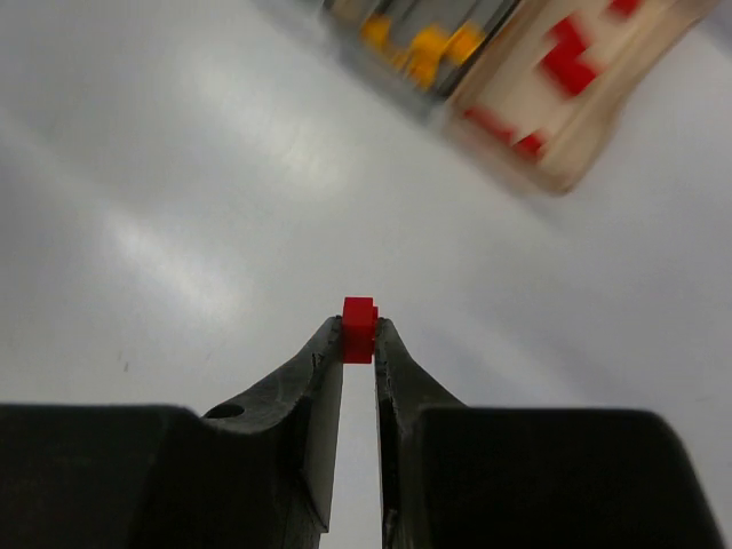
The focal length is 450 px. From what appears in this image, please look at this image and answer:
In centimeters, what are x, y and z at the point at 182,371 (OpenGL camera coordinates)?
(-13.2, -6.8, -30.7)

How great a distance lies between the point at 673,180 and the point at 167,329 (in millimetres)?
347

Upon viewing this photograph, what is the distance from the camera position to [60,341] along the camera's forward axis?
1.001ft

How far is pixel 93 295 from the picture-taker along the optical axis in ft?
0.986

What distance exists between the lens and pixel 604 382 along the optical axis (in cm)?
30.5

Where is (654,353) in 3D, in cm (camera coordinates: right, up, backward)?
(19.0, -5.6, -30.2)

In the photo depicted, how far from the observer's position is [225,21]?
276 millimetres

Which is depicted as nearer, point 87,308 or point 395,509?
point 395,509

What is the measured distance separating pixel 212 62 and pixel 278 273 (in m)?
0.139

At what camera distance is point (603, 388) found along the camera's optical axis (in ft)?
1.002

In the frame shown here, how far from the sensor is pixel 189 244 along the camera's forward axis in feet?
0.969

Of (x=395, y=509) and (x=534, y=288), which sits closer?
(x=395, y=509)

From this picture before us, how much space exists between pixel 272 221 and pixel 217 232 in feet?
0.122

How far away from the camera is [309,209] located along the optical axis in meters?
0.292

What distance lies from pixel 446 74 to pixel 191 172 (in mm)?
172

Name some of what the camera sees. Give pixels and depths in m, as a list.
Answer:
- orange-tinted container [606, 114]: 0.273 m
- red lego [359, 327]: 0.143 m

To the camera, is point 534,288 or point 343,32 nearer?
point 343,32

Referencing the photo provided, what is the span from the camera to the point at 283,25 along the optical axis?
0.907 feet
